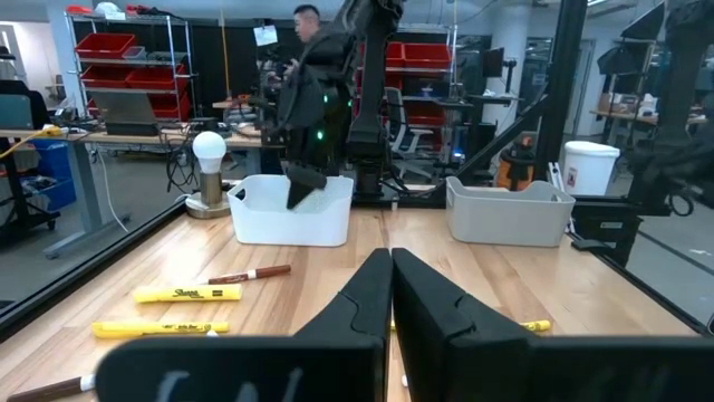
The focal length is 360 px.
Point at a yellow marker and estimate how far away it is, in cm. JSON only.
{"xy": [209, 292], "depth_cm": 43.2}
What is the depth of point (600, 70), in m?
4.234
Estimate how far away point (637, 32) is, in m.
3.719
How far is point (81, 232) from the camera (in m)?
2.516
